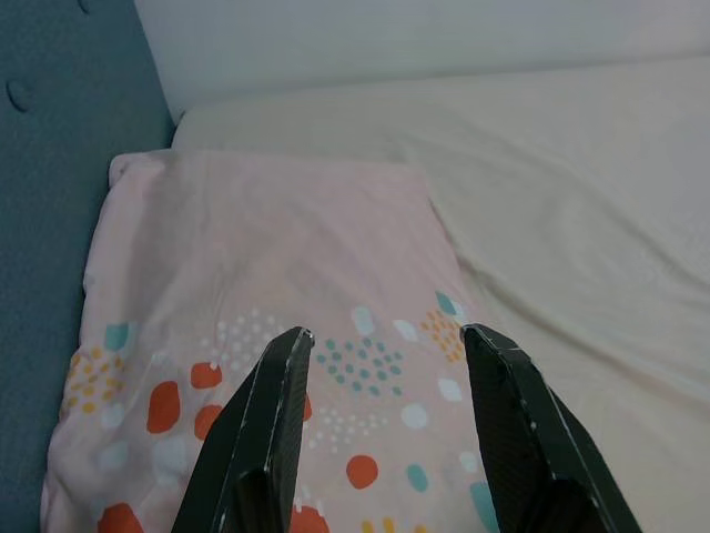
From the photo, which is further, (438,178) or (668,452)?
(438,178)

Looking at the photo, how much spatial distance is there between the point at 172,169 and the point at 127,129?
0.417 ft

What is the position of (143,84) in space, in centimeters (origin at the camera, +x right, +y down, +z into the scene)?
(-29.7, -25.9, 63.3)

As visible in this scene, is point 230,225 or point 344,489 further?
point 230,225

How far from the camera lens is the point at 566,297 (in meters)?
0.517

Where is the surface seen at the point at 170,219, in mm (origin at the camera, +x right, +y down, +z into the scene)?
(-174, -47, 425)

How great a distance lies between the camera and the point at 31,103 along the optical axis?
346 mm

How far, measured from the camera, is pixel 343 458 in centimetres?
27.2

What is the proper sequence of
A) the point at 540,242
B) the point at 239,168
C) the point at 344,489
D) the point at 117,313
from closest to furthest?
the point at 344,489 → the point at 117,313 → the point at 239,168 → the point at 540,242

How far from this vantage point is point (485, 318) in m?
0.500

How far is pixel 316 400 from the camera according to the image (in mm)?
297

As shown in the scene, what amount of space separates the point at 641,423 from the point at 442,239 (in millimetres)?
260

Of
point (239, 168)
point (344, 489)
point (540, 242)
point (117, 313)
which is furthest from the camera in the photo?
point (540, 242)

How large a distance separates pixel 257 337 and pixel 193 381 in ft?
0.171

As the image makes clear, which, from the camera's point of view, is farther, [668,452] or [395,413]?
[668,452]

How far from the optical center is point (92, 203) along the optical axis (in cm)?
42.0

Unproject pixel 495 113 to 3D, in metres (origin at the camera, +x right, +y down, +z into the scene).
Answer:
(0.243, -0.272, 0.786)

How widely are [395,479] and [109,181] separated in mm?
399

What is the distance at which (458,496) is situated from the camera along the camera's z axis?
27.0cm

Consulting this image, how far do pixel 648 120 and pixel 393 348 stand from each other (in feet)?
2.421

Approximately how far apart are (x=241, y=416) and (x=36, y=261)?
1.060 feet

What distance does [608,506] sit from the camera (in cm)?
6.5

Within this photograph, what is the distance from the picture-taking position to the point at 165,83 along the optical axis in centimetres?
76.5
